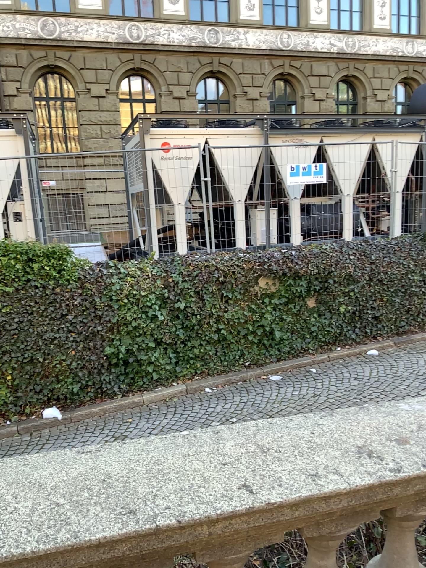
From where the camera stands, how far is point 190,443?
3.62 feet

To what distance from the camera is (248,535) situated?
1.01m

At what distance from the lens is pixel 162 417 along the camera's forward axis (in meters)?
1.28

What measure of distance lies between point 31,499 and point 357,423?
0.78m

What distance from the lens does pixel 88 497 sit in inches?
35.6

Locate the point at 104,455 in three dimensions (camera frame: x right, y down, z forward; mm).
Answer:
(-241, 396, 1052)

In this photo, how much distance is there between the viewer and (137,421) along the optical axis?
126cm

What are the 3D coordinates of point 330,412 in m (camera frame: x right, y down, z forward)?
(0.32, 0.36, 1.27)

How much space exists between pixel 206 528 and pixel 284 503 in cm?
16

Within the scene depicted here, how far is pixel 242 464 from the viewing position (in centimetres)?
102

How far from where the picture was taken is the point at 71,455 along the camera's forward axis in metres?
1.05

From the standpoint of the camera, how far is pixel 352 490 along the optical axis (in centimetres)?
99

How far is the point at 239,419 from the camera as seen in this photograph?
1.25m

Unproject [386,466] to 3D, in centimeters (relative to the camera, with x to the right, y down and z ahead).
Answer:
(38, 41, 102)
